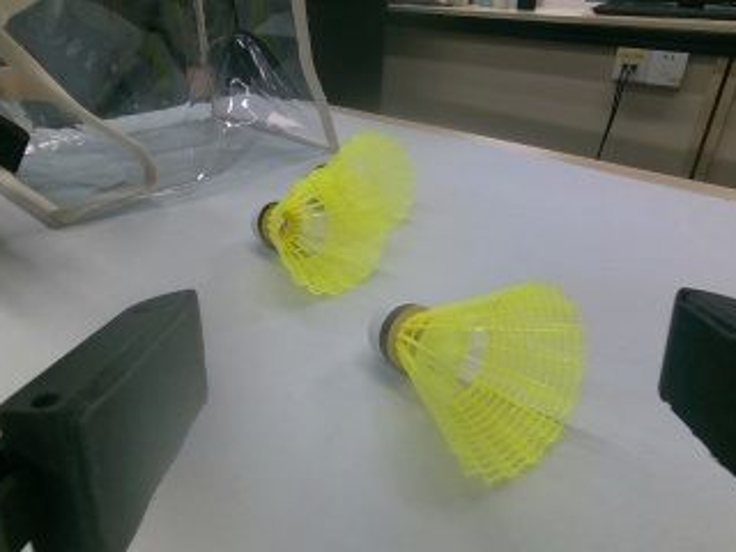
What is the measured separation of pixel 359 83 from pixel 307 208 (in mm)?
1134

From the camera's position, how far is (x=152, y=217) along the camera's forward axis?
0.34m

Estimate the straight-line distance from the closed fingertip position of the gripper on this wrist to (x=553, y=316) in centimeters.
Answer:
7.7

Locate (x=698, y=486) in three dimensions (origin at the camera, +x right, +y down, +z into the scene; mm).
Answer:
(108, 69, 158)

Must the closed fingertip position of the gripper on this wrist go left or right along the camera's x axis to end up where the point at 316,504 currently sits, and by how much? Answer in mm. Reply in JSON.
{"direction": "left", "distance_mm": 29}

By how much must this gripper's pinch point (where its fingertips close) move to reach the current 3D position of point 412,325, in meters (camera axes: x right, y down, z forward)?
(0.004, 0.010, 0.077)

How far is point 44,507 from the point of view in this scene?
2.13 inches

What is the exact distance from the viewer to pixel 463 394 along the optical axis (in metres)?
0.19

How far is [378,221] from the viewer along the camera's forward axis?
27.9 cm

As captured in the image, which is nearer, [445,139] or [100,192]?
[100,192]

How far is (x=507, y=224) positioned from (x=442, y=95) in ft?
5.13

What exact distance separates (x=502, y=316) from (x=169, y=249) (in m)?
0.21

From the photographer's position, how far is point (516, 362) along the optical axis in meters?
0.19

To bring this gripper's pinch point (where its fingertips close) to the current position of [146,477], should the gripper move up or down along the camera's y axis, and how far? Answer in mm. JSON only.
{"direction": "down", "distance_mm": 18}

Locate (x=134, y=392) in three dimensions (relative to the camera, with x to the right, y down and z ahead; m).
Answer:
(-0.029, 0.015, 0.063)

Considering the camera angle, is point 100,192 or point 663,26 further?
point 663,26

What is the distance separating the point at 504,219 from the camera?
33.7 centimetres

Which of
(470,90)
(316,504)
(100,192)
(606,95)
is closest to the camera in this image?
(316,504)

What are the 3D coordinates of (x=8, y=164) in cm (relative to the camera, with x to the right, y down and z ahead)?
(-19.5, -6.1, 27.7)

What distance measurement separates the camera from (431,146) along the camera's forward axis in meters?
0.48

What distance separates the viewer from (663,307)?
0.25 m

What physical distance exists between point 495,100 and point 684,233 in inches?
56.66

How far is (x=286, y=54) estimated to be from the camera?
41.8 cm

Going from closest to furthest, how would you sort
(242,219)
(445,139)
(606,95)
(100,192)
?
(242,219) → (100,192) → (445,139) → (606,95)

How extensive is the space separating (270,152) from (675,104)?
4.220ft

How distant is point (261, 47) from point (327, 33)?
866 millimetres

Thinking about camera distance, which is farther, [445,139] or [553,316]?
[445,139]
